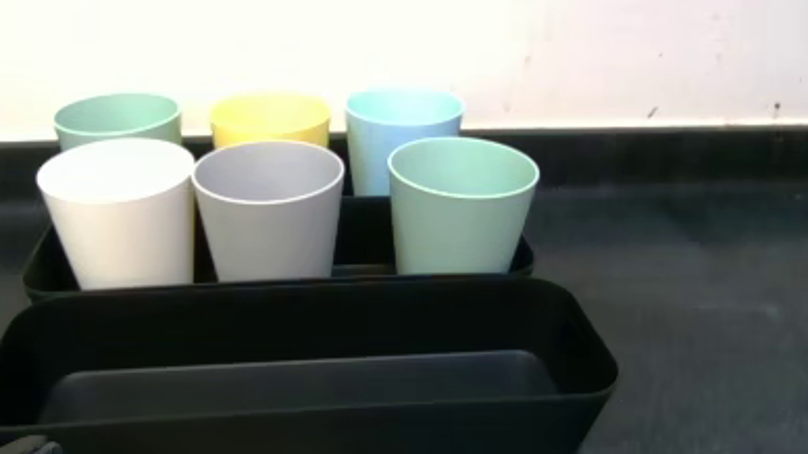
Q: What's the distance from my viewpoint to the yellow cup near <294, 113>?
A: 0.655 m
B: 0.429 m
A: B
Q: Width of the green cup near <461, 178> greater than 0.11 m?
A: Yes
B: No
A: B
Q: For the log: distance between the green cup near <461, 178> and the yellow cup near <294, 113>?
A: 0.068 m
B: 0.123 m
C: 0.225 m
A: B
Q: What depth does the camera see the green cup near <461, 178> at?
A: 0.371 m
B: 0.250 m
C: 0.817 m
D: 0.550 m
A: A
